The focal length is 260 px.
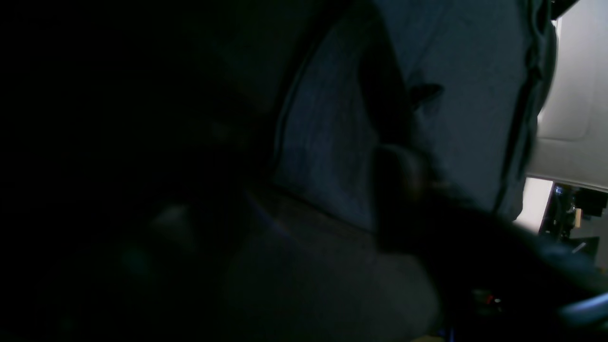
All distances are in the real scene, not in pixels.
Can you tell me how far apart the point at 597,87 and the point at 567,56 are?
94 mm

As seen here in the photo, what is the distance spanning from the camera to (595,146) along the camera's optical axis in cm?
56.4

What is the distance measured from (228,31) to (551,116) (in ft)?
2.68

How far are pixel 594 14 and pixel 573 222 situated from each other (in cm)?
103.7

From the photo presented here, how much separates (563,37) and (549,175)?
316 mm

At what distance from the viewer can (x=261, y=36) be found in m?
0.11

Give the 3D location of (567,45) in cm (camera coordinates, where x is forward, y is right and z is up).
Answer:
(57.6, 59.0, 29.2)

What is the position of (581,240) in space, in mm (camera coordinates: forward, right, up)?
(1212, 1307, -321)

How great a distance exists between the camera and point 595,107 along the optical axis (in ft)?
1.86

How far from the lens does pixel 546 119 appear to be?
0.63m

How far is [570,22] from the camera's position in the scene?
0.56 meters

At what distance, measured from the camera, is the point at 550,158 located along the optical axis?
613 millimetres

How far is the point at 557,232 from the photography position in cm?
119.6

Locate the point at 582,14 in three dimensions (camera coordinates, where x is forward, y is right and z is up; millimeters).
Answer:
(542, 592, 344)

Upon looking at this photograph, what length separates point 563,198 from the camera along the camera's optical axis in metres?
1.18

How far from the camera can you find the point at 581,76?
22.87 inches

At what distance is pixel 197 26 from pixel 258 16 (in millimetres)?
26

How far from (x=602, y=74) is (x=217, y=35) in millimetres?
836
